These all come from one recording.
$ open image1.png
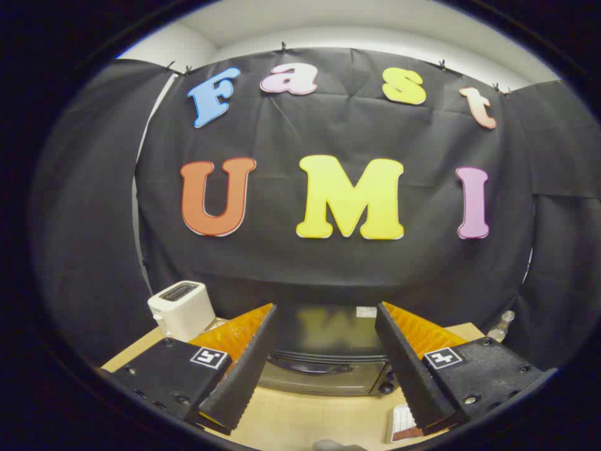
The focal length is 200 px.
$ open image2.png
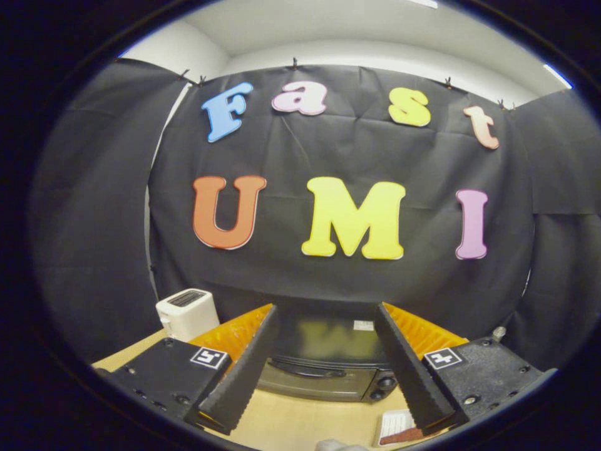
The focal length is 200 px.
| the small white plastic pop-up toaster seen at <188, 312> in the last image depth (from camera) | 48 centimeters |
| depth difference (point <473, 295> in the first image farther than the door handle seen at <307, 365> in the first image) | 30 centimeters |
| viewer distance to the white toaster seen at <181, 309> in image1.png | 45 centimeters |
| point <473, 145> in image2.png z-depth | 54 centimeters |
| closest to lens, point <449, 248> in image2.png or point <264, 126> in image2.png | point <449, 248> in image2.png |
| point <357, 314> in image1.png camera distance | 40 centimeters |
